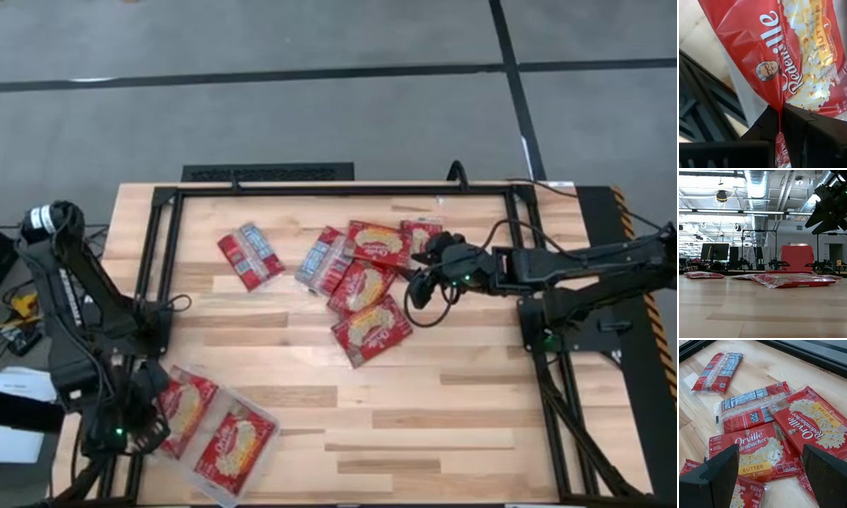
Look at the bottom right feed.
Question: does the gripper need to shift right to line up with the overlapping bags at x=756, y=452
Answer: no

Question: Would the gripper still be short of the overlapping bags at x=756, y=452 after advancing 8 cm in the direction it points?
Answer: yes

